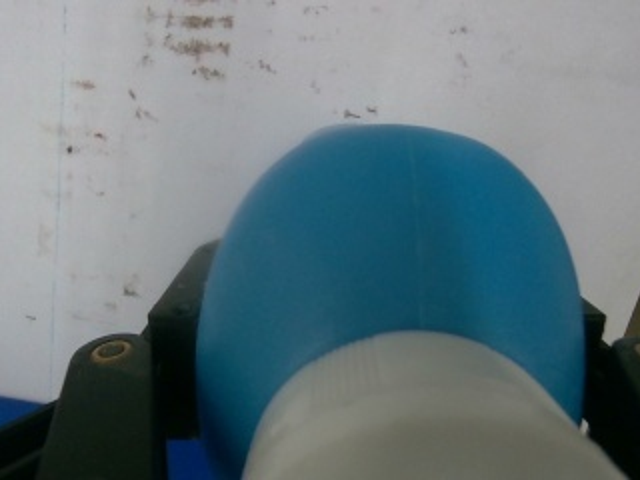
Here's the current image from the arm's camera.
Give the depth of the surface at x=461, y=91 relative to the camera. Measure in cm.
19.9 cm.
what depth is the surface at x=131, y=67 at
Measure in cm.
19.9 cm.
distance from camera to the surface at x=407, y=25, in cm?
19.3 cm.
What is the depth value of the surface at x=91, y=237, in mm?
218 mm.
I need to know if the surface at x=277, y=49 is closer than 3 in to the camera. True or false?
False.
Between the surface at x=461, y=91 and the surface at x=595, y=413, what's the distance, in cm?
15.8 cm.
